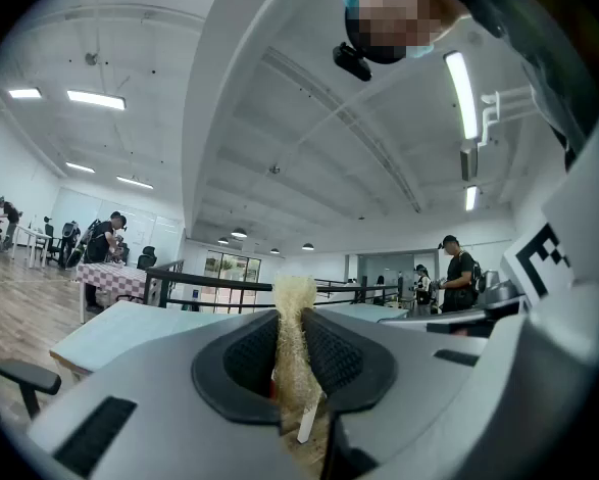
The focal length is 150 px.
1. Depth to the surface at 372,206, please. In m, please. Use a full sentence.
In this image, the depth of the surface at 372,206 is roughly 4.76 meters.
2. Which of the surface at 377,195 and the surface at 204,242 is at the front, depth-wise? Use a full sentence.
When the surface at 377,195 and the surface at 204,242 are compared by distance to the camera, the closer is the surface at 377,195.
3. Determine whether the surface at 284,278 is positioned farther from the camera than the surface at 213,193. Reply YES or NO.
NO
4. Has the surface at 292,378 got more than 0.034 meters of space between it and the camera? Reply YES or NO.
YES
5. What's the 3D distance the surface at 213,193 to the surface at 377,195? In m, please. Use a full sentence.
The estimated distance from the surface at 377,195 to the surface at 213,193 is 5.04 meters.
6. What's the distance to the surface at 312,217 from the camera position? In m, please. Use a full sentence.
Seen from the camera, the surface at 312,217 lies at a depth of 6.00 meters.
